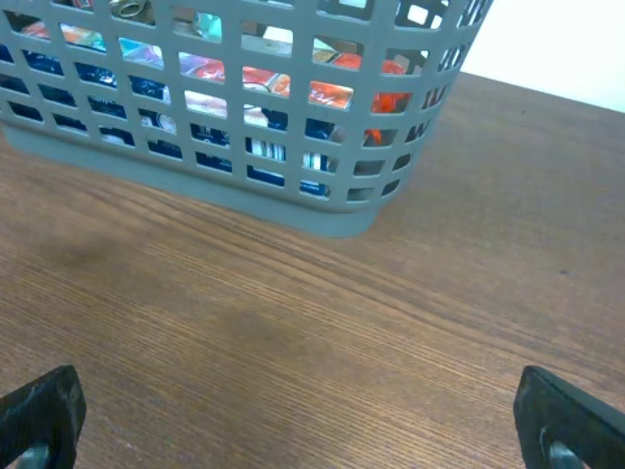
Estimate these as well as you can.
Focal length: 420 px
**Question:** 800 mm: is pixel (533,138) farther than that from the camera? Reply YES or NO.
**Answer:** NO

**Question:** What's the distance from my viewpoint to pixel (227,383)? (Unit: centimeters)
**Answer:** About 23.0 cm

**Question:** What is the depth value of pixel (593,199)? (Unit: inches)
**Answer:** About 15.6 in

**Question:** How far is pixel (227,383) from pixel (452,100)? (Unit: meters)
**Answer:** About 0.418 m

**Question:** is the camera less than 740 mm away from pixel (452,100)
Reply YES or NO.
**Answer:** YES

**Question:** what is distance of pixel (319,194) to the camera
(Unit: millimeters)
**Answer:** About 283 mm

